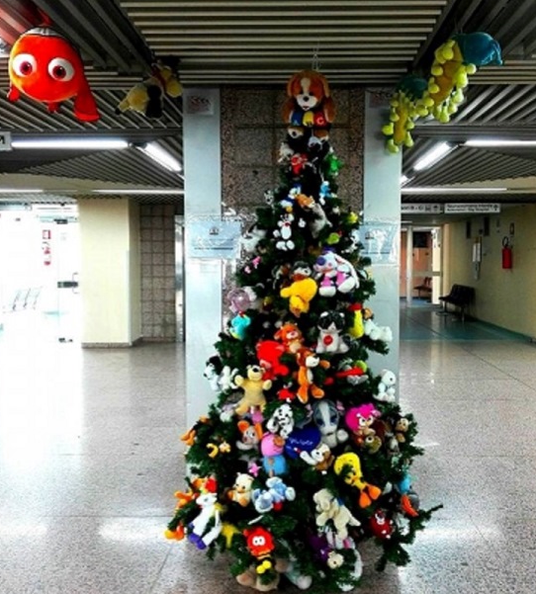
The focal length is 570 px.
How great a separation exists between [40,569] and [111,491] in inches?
35.0

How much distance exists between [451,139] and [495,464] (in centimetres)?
256

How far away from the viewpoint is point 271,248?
2606mm

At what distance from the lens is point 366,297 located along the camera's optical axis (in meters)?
2.57

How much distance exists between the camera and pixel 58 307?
14973 millimetres

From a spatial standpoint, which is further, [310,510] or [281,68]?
[281,68]

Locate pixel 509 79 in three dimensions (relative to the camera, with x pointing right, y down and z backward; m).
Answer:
(1.41, -1.27, -3.29)

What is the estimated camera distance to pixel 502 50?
2916 millimetres

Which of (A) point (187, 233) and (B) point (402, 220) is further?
(B) point (402, 220)

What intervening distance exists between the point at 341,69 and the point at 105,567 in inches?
110

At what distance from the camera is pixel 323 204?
264cm

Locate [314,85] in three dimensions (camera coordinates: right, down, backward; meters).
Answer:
(0.23, -1.01, -2.71)

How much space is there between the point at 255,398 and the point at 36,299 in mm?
16659

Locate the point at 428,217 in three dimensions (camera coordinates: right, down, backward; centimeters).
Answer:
(377, -185, -1324)

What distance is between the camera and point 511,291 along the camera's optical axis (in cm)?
1055

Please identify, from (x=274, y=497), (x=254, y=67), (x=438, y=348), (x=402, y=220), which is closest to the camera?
(x=274, y=497)

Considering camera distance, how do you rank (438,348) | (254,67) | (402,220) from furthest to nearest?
(402,220), (438,348), (254,67)

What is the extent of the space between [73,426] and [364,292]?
3.34 meters

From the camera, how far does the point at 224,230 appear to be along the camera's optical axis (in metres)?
3.38

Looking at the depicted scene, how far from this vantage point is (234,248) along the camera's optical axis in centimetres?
338

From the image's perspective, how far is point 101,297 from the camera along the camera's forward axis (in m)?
9.22

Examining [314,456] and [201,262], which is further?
[201,262]

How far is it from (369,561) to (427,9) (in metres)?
2.54
